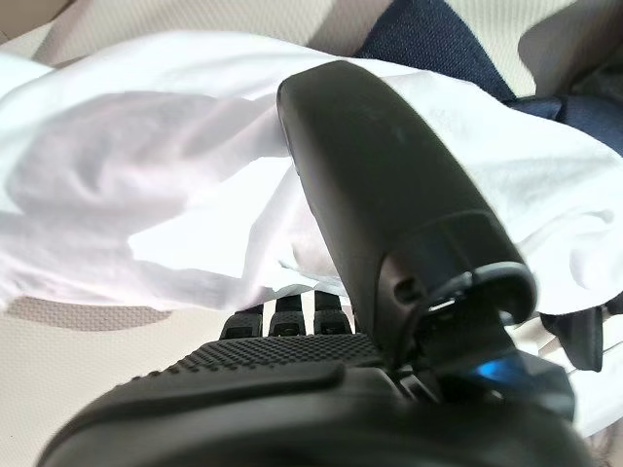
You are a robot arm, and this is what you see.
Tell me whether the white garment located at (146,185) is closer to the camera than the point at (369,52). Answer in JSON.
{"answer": true}
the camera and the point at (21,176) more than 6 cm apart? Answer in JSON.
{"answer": true}
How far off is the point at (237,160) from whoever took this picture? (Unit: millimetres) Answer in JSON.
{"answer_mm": 127}
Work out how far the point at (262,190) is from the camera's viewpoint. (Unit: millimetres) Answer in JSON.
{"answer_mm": 129}
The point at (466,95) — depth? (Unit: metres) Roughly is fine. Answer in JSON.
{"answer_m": 0.14}
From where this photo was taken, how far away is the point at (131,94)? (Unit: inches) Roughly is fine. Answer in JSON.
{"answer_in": 5}
